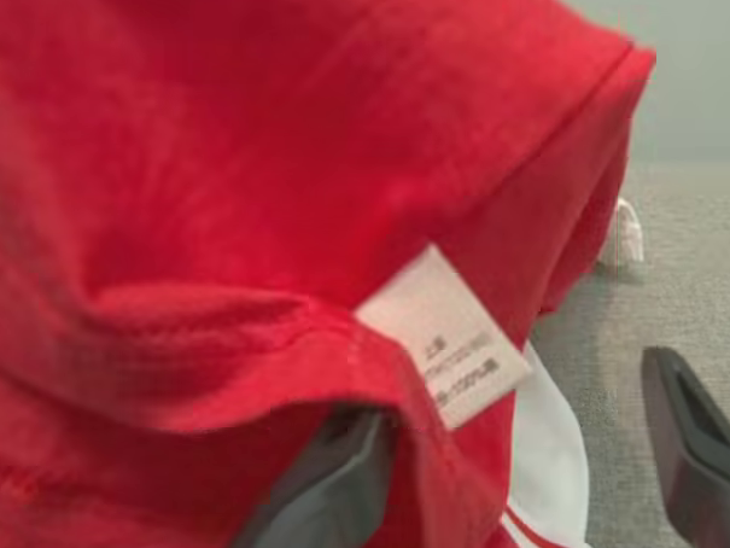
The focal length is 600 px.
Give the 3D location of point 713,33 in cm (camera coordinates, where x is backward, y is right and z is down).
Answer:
(-56.6, 35.4, -25.2)

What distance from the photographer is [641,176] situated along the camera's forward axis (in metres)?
0.355

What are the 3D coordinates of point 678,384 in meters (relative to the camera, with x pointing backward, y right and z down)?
(-0.088, 0.050, 0.018)

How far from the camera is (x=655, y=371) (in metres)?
0.094

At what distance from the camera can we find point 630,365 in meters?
0.217

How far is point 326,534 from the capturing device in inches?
2.99

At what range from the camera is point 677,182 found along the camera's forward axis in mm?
342

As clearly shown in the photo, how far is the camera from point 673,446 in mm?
80

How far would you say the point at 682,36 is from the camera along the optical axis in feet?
1.900

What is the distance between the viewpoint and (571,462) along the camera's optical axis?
0.180 m

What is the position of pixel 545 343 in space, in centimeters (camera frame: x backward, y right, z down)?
(-23.8, 7.5, 2.9)

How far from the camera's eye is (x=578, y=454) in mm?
183
